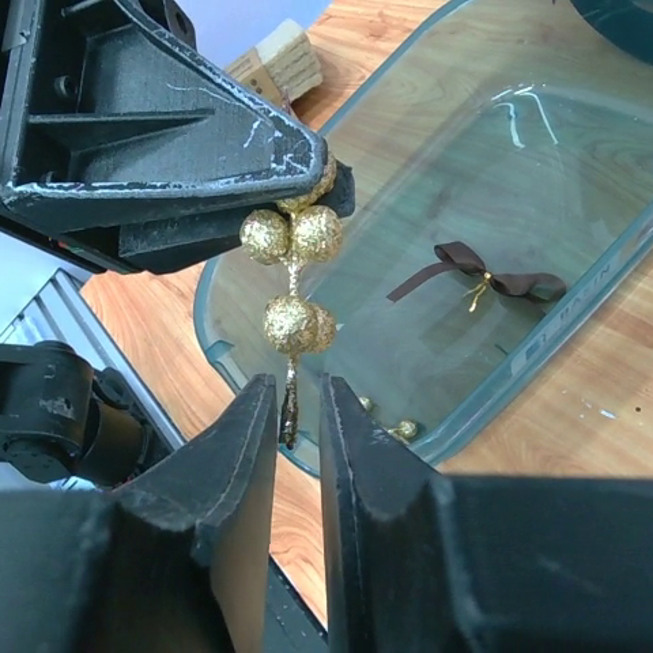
(1) The gold ball ornament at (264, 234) stays where it is. Does the brown bow need to be moved left or right to reach it?
A) left
B) right
Solution: A
(2) is the gold ball ornament less than 23 millimetres across
A) Yes
B) No
Solution: A
(3) hey, quick one: if someone slid the brown bow over to the gold ball ornament, would it be getting closer to the camera or farther from it?
A) closer
B) farther
Solution: A
